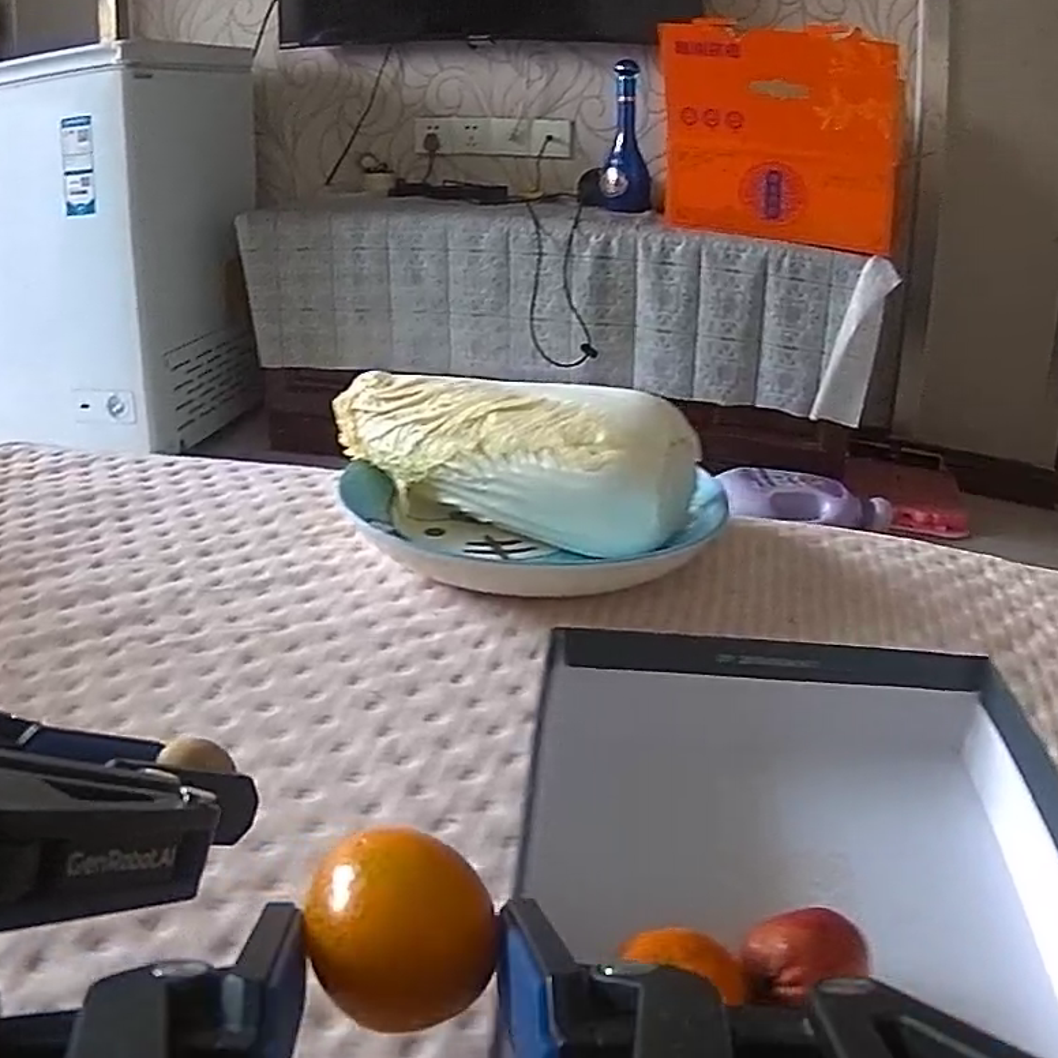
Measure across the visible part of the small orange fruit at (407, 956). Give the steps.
Real size ≈ 2.8 cm
Endpoints: (371, 829), (427, 1027)
Size in pixels = √((427 - 371)² + (1027 - 829)²) = 206 px
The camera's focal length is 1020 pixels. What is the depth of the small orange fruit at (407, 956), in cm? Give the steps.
Distance = focal length × real size / size in pixels = 1020 × 2.8 / 206 = 13.9 cm
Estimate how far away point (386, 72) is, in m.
1.96
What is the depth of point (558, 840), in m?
0.32
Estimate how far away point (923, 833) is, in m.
0.32
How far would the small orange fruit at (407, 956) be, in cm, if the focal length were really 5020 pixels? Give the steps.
Distance = focal length × real size / size in pixels = 5020 × 2.8 / 206 = 68.2 cm
